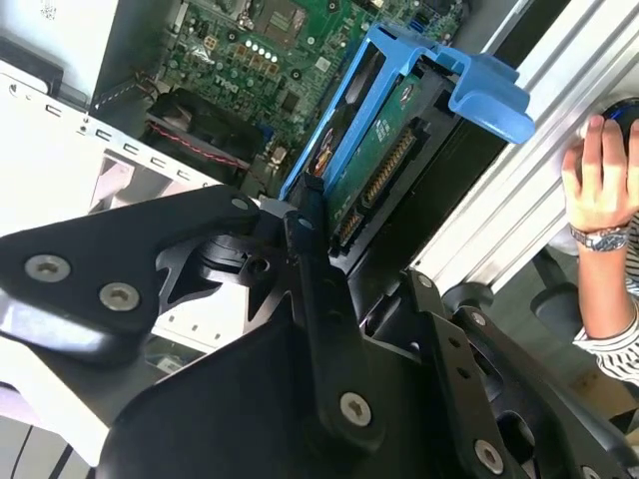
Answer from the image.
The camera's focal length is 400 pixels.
- 3D distance between the spot at pixel (215, 64) and the spot at pixel (507, 219): 41.8 cm
- the spot at pixel (414, 114) depth estimate: 10.9 cm
- the spot at pixel (30, 272) distance from viewpoint: 6.4 cm
- closest between the spot at pixel (247, 209) and the spot at pixel (507, 219): the spot at pixel (247, 209)
- viewer distance to the spot at pixel (215, 64): 41.8 cm
- the spot at pixel (229, 116) observed depth: 38.6 cm
